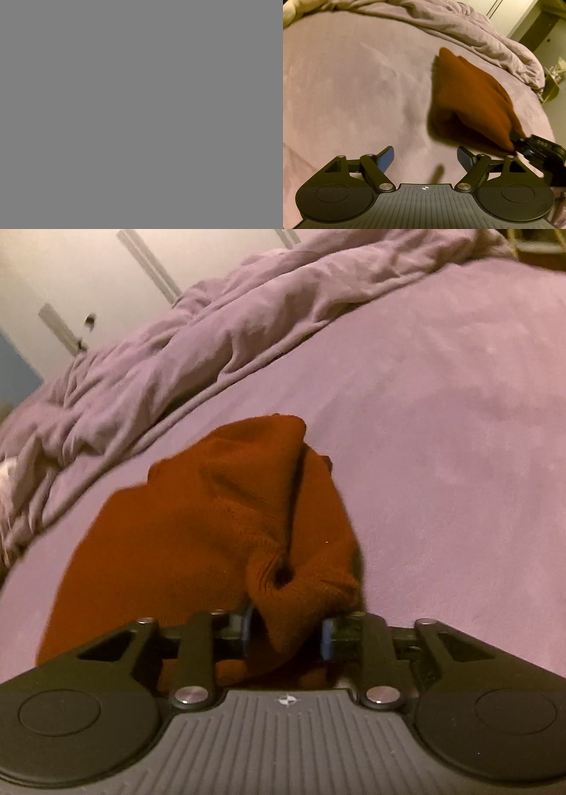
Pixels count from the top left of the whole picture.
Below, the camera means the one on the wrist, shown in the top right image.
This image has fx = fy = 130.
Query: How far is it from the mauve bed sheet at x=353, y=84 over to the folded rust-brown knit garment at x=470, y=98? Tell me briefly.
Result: Approximately 20.1 cm.
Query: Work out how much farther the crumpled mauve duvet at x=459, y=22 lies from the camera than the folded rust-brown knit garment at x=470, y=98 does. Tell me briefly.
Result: Around 26.4 cm, I think.
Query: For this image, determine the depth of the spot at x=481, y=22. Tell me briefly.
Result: I'd say 69.6 cm.
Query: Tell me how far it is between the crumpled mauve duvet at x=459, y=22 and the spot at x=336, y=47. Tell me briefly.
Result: Roughly 49.4 cm in a straight line.
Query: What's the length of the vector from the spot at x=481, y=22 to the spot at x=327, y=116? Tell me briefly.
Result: Best guess: 101.3 cm.
